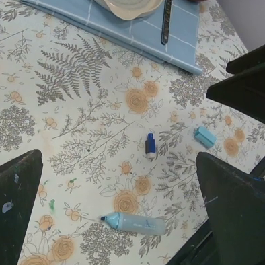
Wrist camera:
Operator: Work out how far the dark blue cap at pixel [150, 145] is from the camera's viewpoint. [centimeters] Leave out the unit.
Robot: 42.6
Operator: the depth at the light-blue marker at pixel [134, 223]? [centimeters] Leave out the unit.
Robot: 37.8
Operator: How far does the camera sit from the light blue cap at pixel [204, 137]? [centimeters] Leave out the unit.
Robot: 48.3
